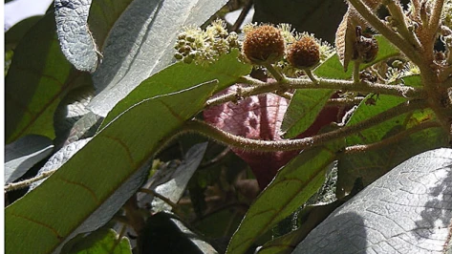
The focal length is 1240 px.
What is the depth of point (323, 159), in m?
0.331
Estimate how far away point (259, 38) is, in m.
0.295
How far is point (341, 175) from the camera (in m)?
0.356
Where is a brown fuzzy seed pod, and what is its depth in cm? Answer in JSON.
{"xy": [264, 45], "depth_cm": 29.6}
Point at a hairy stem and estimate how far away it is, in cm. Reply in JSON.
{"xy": [297, 141], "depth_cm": 31.1}
